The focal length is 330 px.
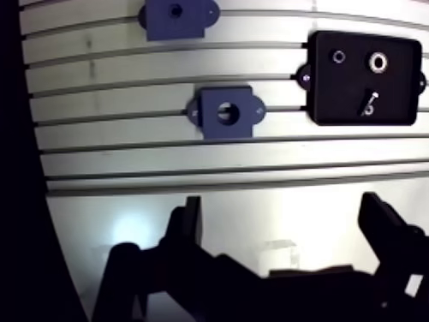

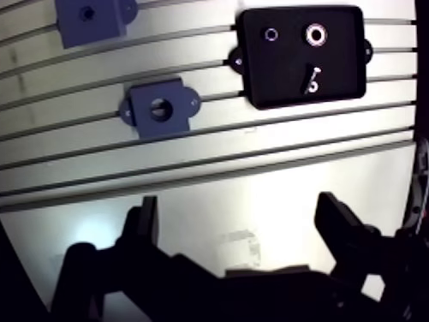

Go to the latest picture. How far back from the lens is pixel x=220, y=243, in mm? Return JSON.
{"estimate_mm": 579}

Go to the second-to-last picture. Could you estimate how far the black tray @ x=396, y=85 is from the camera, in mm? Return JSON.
{"estimate_mm": 486}

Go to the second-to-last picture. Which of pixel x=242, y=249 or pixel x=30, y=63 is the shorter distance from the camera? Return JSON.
{"estimate": "pixel x=30, y=63"}

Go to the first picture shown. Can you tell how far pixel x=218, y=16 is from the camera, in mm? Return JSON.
{"estimate_mm": 442}

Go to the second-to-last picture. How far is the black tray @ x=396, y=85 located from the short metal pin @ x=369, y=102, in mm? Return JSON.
{"estimate_mm": 68}

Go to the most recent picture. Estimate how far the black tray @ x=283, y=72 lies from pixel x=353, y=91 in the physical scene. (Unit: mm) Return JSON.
{"estimate_mm": 132}

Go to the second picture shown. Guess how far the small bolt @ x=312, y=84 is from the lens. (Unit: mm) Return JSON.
{"estimate_mm": 486}

